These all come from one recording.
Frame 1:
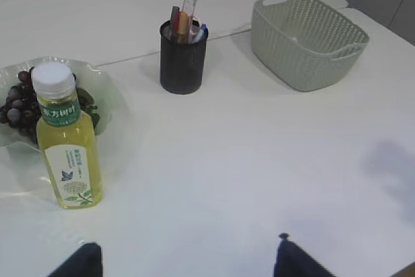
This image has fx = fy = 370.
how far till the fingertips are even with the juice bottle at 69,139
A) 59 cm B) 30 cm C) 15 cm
B

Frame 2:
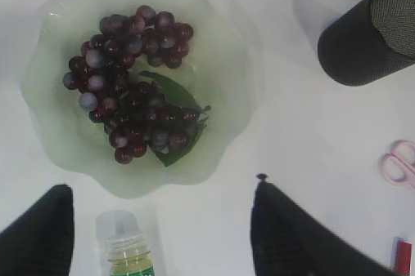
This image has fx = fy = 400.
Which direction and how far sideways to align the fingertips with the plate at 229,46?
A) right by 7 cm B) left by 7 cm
A

